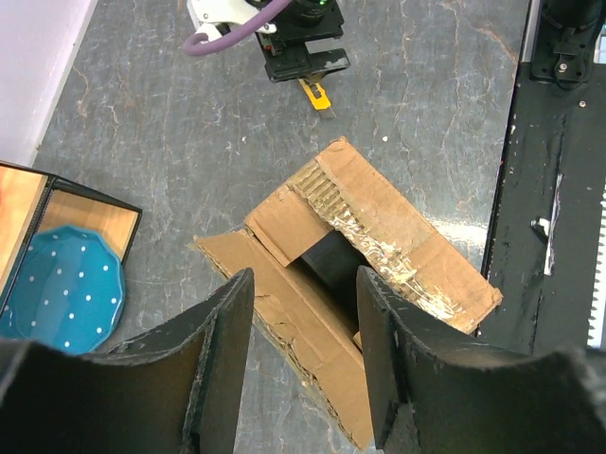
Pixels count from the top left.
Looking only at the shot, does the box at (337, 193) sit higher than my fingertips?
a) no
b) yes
b)
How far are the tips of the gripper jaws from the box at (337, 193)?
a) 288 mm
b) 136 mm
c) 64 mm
b)
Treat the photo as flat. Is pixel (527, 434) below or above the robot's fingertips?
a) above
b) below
b)
